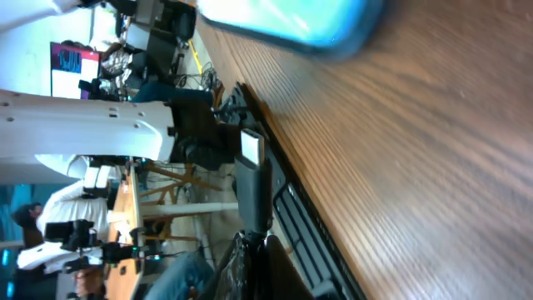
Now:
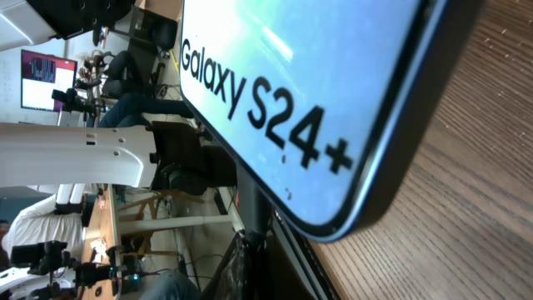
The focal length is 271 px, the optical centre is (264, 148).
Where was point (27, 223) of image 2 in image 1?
[58, 206]
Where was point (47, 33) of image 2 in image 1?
[72, 2]
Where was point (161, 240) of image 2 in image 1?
[180, 226]
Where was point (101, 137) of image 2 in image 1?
[122, 111]
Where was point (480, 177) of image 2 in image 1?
[496, 145]
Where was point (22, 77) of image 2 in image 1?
[52, 68]
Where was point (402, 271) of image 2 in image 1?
[413, 242]
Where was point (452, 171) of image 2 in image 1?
[467, 140]
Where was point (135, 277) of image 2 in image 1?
[156, 257]
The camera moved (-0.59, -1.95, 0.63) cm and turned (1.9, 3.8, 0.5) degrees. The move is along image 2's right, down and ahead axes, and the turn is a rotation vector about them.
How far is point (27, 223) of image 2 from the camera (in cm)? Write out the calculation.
Same point in image 1: (58, 206)
Lens distortion: small
Without the rotation = (58, 206) rotated by (-1.9, -3.8, -0.5) degrees = (27, 221)
Shift in y = 221 − 223 = -2 px, too small to triangulate
Estimated depth ≈ 204.1 cm
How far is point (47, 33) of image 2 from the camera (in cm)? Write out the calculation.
Same point in image 1: (72, 2)
Lens distortion: small
Without the rotation = (72, 2) rotated by (-1.9, -3.8, -0.5) degrees = (46, 8)
Shift in y = 8 − 33 = -25 px
Pixels from centre = 8 − 148 = -140 px
Depth = (focal length × move down − pixels from centre × move ahead) / shift = (271 × (-1.95) − (-140) × 0.63) / (-25) = (-528.45 − (-88.2)) / (-25) = -440.25 / (-25) = 17.6 cm
